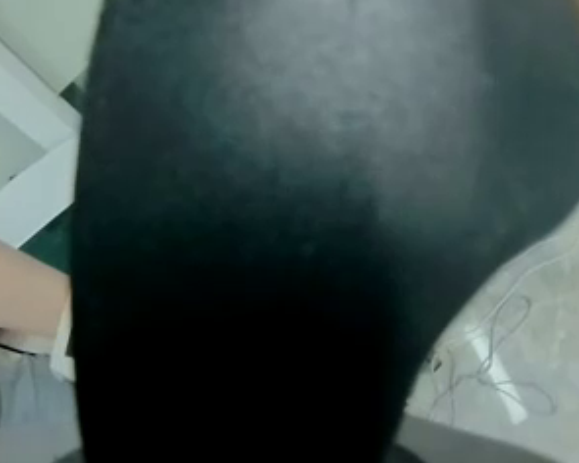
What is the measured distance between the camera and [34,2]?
840 mm

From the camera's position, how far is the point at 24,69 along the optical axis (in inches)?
38.27

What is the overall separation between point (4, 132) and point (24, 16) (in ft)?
2.235

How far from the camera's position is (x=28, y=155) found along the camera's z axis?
1.355 m

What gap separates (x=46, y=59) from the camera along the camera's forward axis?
1054 mm

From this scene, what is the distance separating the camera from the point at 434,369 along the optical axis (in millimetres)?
754

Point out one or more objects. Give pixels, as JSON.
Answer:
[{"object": "black nozzle", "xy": [326, 122]}]

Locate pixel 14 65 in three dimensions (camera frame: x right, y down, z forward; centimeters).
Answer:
(-124.1, -79.1, 92.0)

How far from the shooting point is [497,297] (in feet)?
2.577

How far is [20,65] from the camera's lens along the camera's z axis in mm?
953

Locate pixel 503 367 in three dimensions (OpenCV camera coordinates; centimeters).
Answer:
(59.0, 36.2, 68.9)

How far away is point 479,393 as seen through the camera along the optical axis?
679mm
